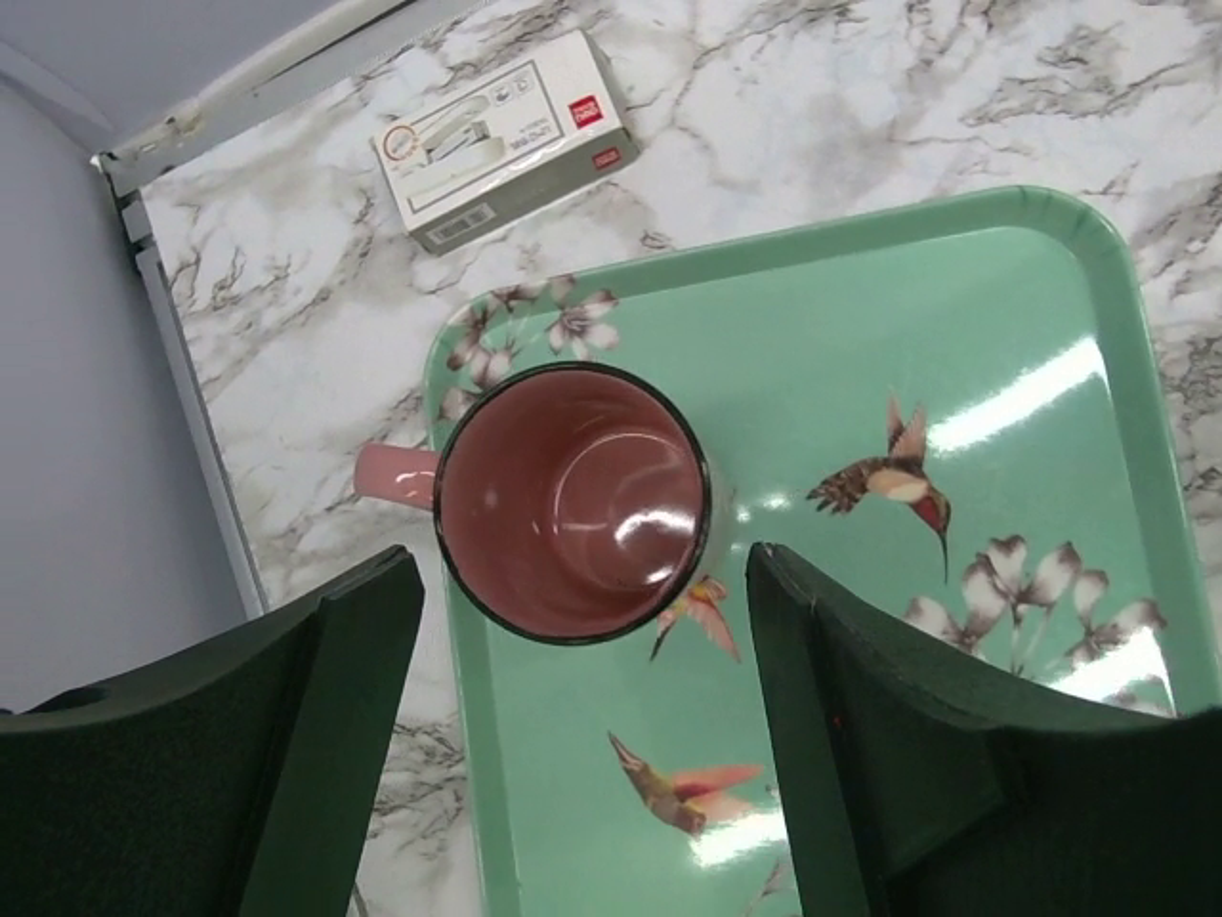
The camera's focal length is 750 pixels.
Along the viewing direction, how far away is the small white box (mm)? approx. 335 mm
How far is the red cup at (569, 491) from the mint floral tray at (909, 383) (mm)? approx. 157 mm
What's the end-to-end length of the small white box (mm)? approx. 110 mm
